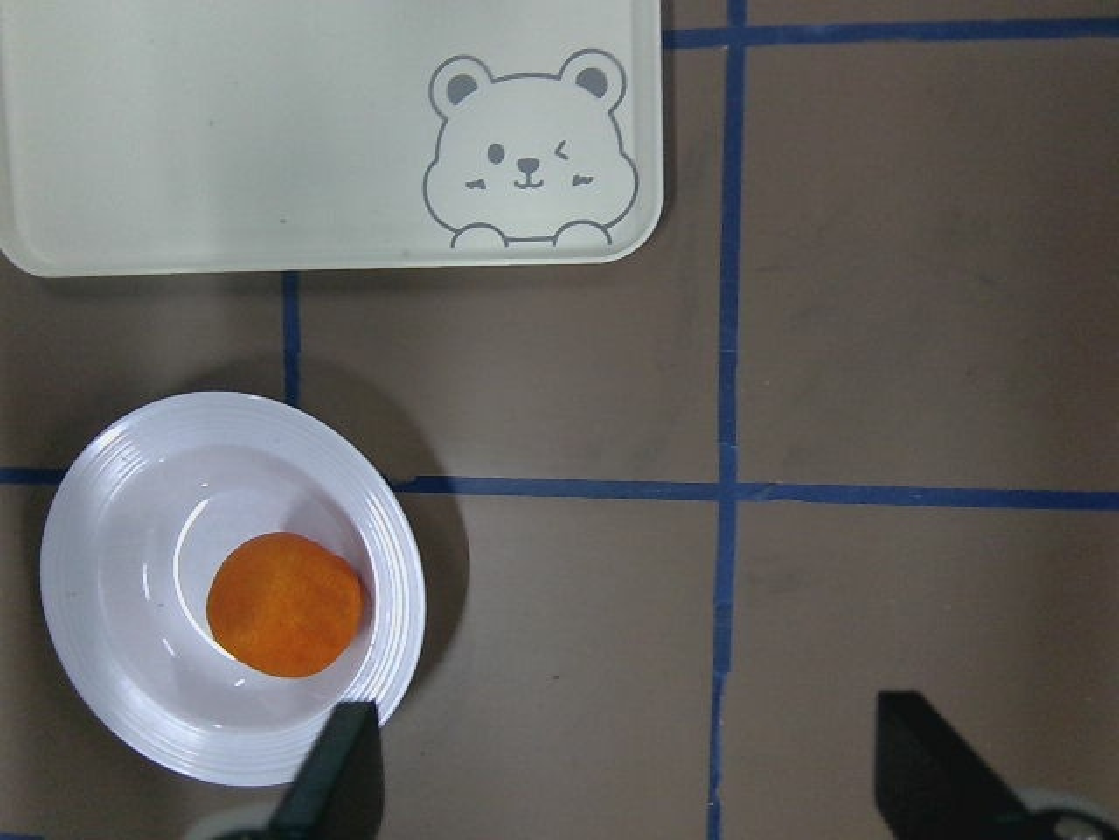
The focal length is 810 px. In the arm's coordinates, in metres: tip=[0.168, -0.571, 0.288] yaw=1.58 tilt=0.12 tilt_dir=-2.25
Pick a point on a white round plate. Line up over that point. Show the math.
White round plate: at (196, 473)
Spot straight below the gripper: (635, 504)
Gap right in the picture ≈ -0.245 m
Gap up in the picture ≈ 0.021 m
Picture right, in the arm's axes = (cos(yaw), sin(yaw)) = (cos(1.58), sin(1.58)) = (-0.009, 1.000)
Picture up, in the arm's axes = (-sin(yaw), cos(yaw)) = (-1.000, -0.009)
Move = gap right * picture right + gap up * picture up = -0.245 * (-0.009, 1.000) + 0.021 * (-1.000, -0.009) = (-0.019, -0.245) m
Goal = tip + move = (0.168, -0.571) + (-0.019, -0.245) = (0.149, -0.816) m
Distance to move = sqrt((-0.019)^2 + (-0.245)^2) = 0.246 m
Already lined up (within 0.02 m)? 0.246 >= 0.02, so no
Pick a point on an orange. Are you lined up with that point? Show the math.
Orange: at (285, 595)
Spot straight below the gripper: (635, 504)
Gap right in the picture ≈ -0.187 m
Gap up in the picture ≈ -0.043 m
Picture right, in the arm's axes = (cos(yaw), sin(yaw)) = (cos(1.58), sin(1.58)) = (-0.009, 1.000)
Picture up, in the arm's axes = (-sin(yaw), cos(yaw)) = (-1.000, -0.009)
Move = gap right * picture right + gap up * picture up = -0.187 * (-0.009, 1.000) + (-0.043) * (-1.000, -0.009) = (0.045, -0.187) m
Goal = tip + move = (0.168, -0.571) + (0.045, -0.187) = (0.213, -0.758) m
Distance to move = sqrt(0.045^2 + (-0.187)^2) = 0.192 m
Lined up (within 0.02 m)? 0.192 >= 0.02, so no
